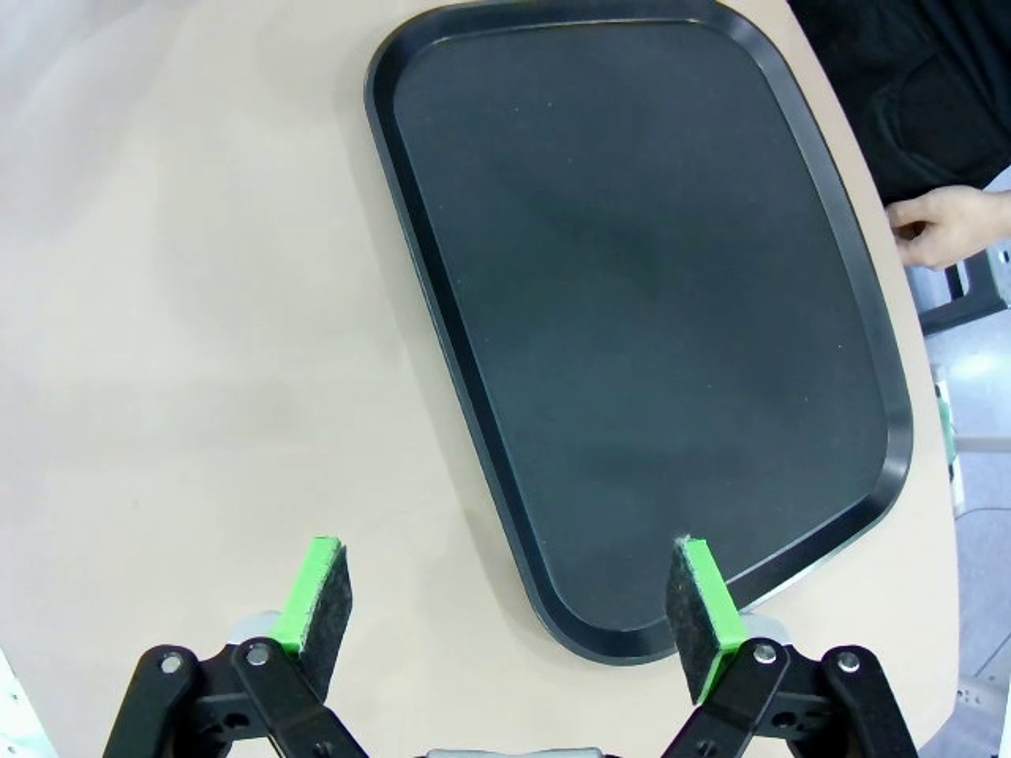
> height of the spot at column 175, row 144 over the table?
0 mm
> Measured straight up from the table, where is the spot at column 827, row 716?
184 mm
